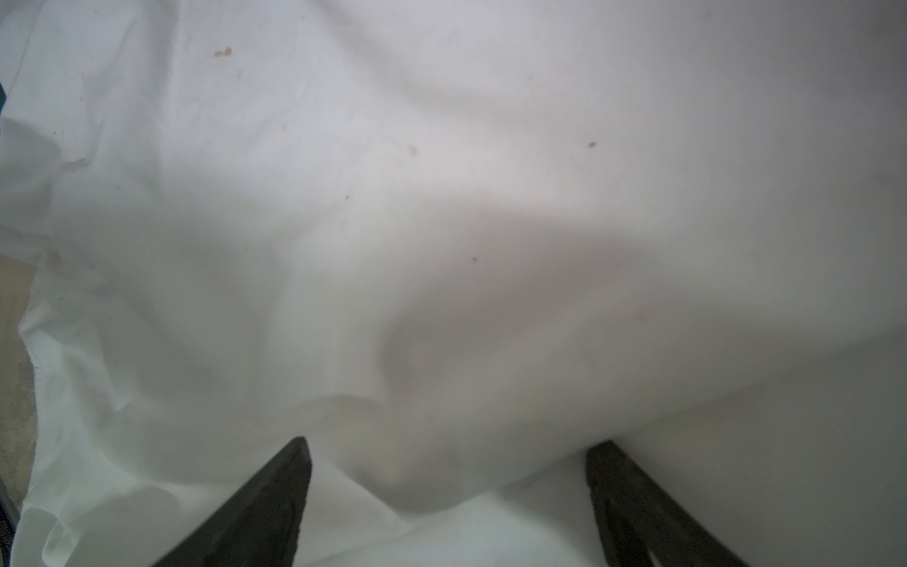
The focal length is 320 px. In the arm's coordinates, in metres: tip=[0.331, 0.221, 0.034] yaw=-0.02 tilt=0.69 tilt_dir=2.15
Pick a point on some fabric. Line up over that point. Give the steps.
Fabric: pixel (442, 237)
Going straight down, the gripper lands at: (469, 436)
Error right in the image ≈ -0.008 m
Error up in the image ≈ 0.066 m
Image right, in the arm's axes = (cos(yaw), sin(yaw)) = (cos(-0.02), sin(-0.02)) = (1.000, -0.020)
Image up, in the arm's axes = (-sin(yaw), cos(yaw)) = (0.020, 1.000)
Move = error right · image right + error up · image up = -0.008 · (1.000, -0.020) + 0.066 · (0.020, 1.000) = (-0.007, 0.066) m
Target = tip + move = (0.331, 0.221) + (-0.007, 0.066) = (0.324, 0.287) m
Distance to move = √((-0.007)² + 0.066²) = 0.066 m
Lined up already (within 0.02 m)? 0.066 ≥ 0.02, so no
